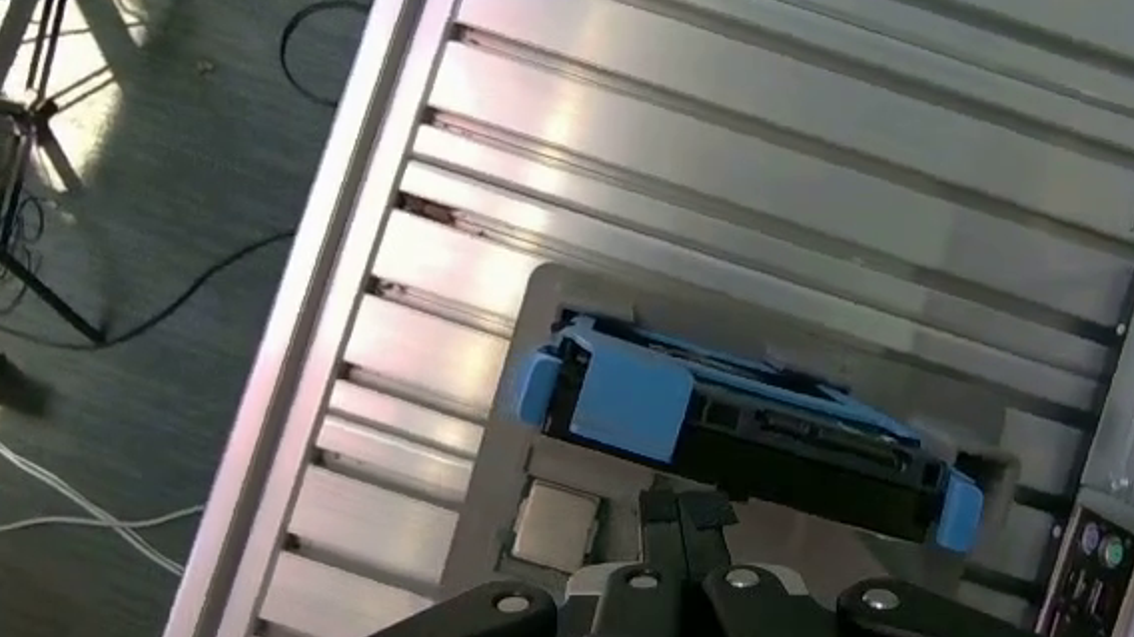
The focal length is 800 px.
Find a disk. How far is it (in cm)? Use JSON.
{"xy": [743, 426], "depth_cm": 19.9}
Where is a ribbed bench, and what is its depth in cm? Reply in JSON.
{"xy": [853, 14], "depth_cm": 36.2}
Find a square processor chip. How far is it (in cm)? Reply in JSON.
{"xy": [558, 528], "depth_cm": 33.3}
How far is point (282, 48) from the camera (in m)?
1.199
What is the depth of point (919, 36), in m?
0.361
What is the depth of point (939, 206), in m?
0.358
